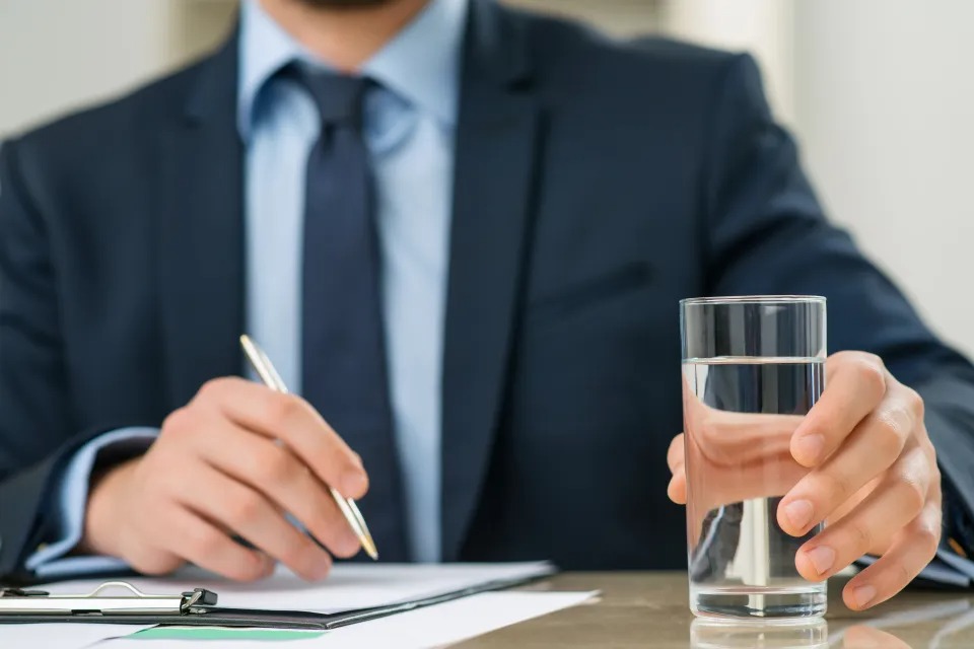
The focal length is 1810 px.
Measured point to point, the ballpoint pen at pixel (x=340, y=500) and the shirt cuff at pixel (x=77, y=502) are 18.8 cm apart.
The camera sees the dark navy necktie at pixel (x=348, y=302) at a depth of 113.2 cm.
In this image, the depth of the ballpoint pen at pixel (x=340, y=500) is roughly 84.6 cm.
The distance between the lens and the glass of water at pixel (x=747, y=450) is 70.2 cm.
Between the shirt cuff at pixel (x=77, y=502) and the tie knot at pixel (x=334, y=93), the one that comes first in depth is the shirt cuff.
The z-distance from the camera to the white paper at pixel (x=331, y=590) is 82.5 cm.
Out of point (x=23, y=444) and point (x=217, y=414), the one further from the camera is point (x=23, y=444).
